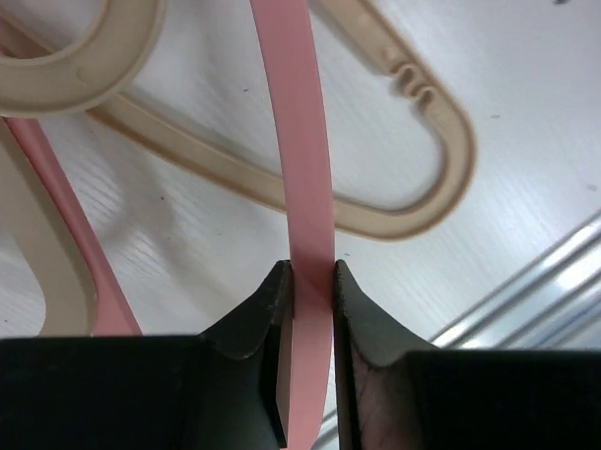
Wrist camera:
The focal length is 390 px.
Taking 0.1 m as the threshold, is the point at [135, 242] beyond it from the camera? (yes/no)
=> yes
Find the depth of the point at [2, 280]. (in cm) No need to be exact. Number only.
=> 19
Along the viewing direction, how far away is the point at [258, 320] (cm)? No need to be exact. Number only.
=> 9
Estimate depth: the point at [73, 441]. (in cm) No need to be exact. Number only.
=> 3
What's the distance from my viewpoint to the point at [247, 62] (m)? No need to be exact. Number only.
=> 0.16
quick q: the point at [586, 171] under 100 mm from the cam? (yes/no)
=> no
